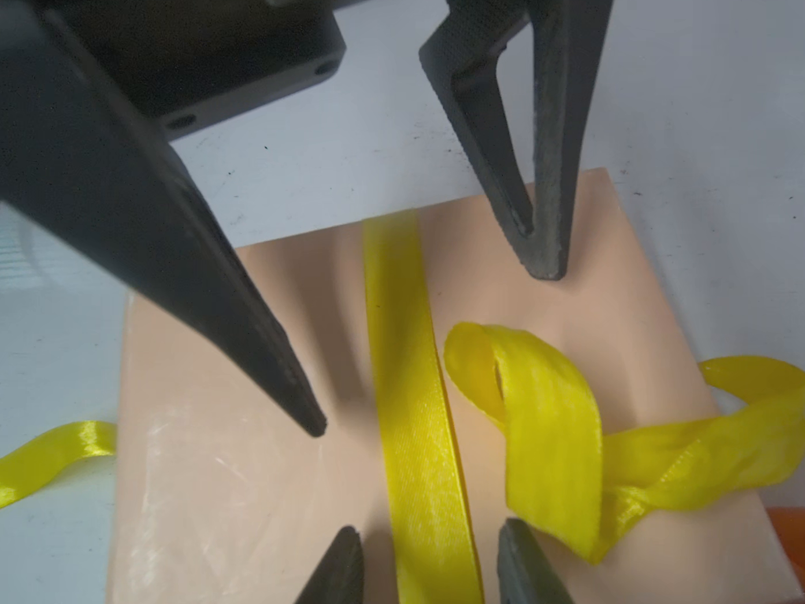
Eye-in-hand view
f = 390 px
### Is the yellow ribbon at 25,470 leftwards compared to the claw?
Yes

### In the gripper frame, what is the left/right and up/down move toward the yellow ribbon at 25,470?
0.167 m to the left and 0.046 m down

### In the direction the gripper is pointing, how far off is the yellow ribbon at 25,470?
0.063 m

